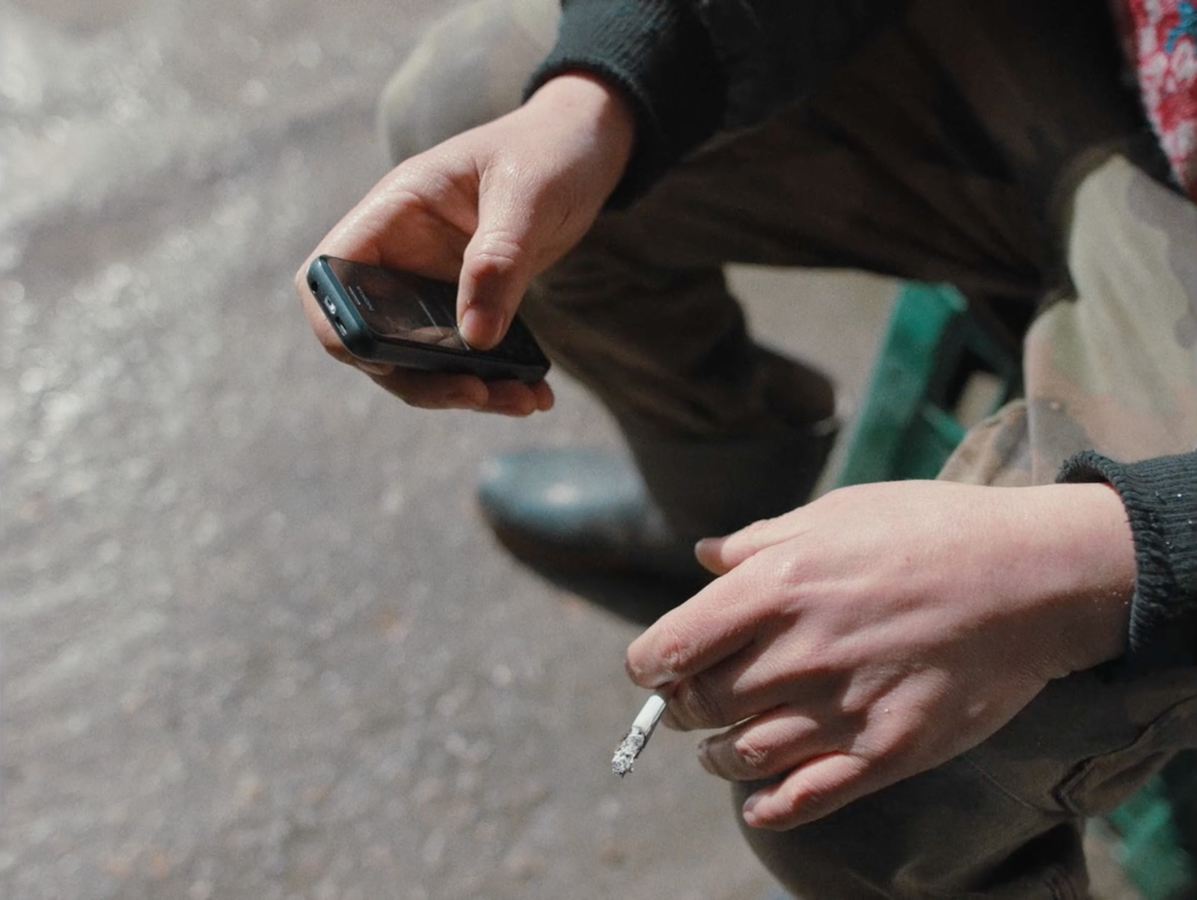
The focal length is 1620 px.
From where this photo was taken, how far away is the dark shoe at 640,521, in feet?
The dark shoe at 640,521 sits about 4.0 ft away.
